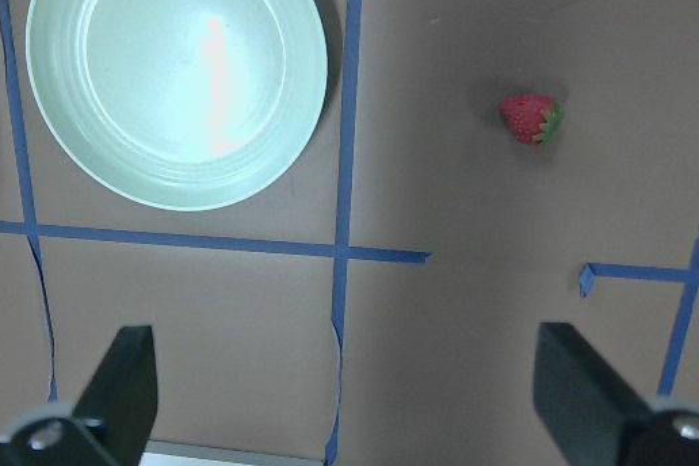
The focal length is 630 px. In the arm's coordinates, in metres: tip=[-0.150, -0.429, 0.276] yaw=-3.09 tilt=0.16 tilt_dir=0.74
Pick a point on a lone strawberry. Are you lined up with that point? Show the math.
Lone strawberry: pixel (528, 115)
Where the gripper would land: (373, 118)
Offset right in the picture ≈ 0.094 m
Offset up in the picture ≈ 0.008 m
Picture right, in the arm's axes = (cos(yaw), sin(yaw)) = (cos(-3.09), sin(-3.09)) = (-0.999, -0.052)
Picture up, in the arm's axes = (-sin(yaw), cos(yaw)) = (0.052, -0.999)
Move = offset right × picture right + offset up × picture up = 0.094 × (-0.999, -0.052) + 0.008 × (0.052, -0.999) = (-0.093, -0.013) m
Goal = tip + move = (-0.150, -0.429) + (-0.093, -0.013) = (-0.243, -0.442) m
Length of the move = √((-0.093)² + (-0.013)²) = 0.094 m
Lined up (within 0.02 m)? 0.094 ≥ 0.02, so no
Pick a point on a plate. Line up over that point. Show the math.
Plate: pixel (178, 50)
Where the gripper would land: (373, 118)
Offset right in the picture ≈ -0.128 m
Offset up in the picture ≈ 0.046 m
Picture right, in the arm's axes = (cos(yaw), sin(yaw)) = (cos(-3.09), sin(-3.09)) = (-0.999, -0.052)
Picture up, in the arm's axes = (-sin(yaw), cos(yaw)) = (0.052, -0.999)
Move = offset right × picture right + offset up × picture up = -0.128 × (-0.999, -0.052) + 0.046 × (0.052, -0.999) = (0.130, -0.039) m
Goal = tip + move = (-0.150, -0.429) + (0.130, -0.039) = (-0.020, -0.468) m
Length of the move = √(0.130² + (-0.039)²) = 0.136 m
Lined up to begin with (within 0.02 m)? 0.136 ≥ 0.02, so no
